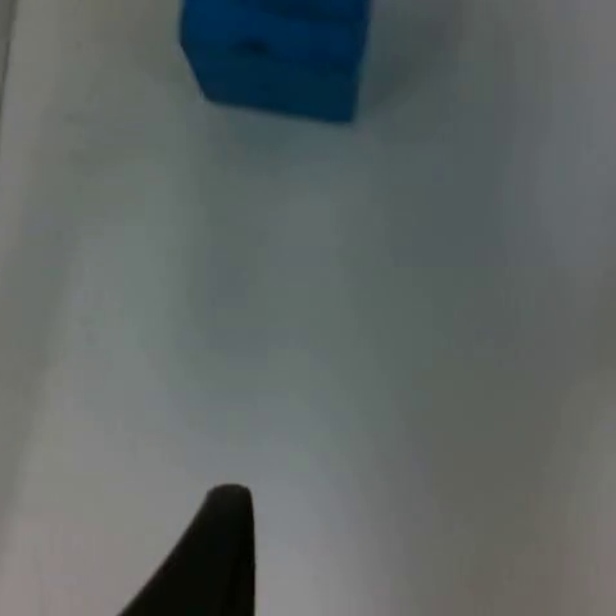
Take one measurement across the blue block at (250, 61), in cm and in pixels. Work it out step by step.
Actual size ≈ 5.2 cm
Opposite edges: (189, 61), (361, 61)
Size in the image = 361 - 189 = 172 px
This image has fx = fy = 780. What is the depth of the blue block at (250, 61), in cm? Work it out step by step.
Depth = focal length · actual size / size in the image = 780 · 5.2 / 172 = 23.6 cm
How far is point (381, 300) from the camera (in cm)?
26.4
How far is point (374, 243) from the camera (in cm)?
26.6
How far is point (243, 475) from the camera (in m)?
0.26
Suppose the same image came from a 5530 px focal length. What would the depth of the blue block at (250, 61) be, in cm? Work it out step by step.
Depth = focal length · actual size / size in the image = 5530 · 5.2 / 172 = 167.2 cm
